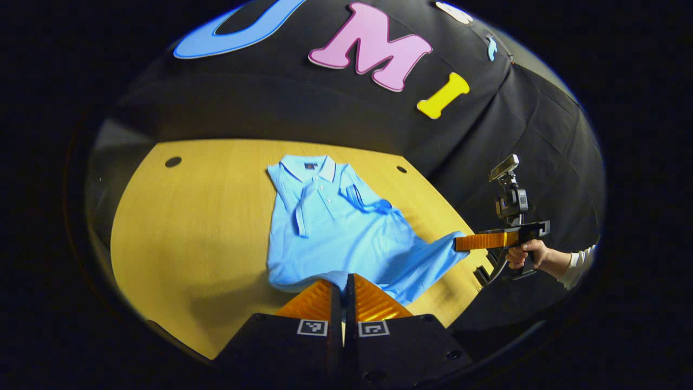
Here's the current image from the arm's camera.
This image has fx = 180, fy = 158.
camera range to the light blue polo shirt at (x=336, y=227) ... 35.9 centimetres
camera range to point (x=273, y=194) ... 36.7 centimetres
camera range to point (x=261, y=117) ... 41.3 centimetres
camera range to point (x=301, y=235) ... 30.6 centimetres
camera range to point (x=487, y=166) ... 67.9 centimetres
